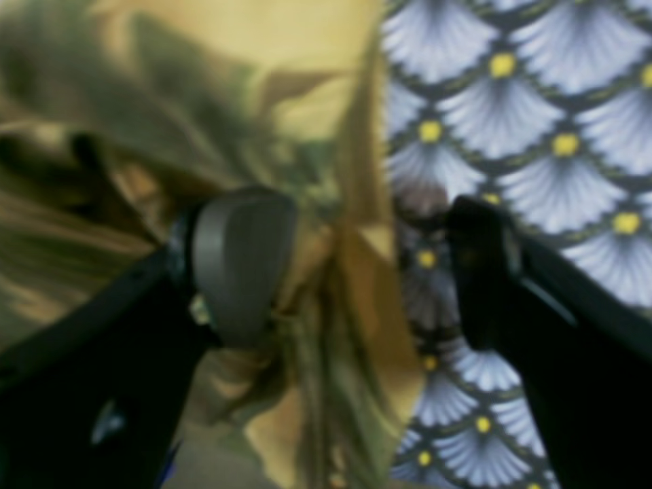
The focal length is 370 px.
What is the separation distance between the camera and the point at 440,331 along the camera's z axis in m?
0.119

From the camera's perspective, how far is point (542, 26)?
89mm

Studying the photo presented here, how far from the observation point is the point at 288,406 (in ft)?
0.398

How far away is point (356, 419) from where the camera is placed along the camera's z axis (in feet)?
0.424

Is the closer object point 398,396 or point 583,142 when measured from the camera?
point 583,142

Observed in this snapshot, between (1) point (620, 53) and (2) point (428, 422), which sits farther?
(2) point (428, 422)

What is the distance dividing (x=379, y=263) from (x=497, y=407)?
6.4 cm

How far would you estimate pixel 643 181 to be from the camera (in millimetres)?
90

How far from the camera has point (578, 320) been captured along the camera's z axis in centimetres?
6.0

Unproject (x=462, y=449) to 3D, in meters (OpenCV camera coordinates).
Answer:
(0.049, 0.073, 0.129)

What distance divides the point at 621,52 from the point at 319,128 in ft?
0.257

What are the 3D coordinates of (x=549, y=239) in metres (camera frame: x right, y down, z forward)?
(0.065, -0.001, 0.102)

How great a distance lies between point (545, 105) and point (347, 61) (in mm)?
55

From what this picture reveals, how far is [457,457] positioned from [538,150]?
4.26 inches

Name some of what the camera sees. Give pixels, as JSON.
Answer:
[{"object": "T-shirt", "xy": [94, 136]}]

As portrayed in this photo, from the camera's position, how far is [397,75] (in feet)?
0.339

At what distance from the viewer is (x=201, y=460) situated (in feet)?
0.510
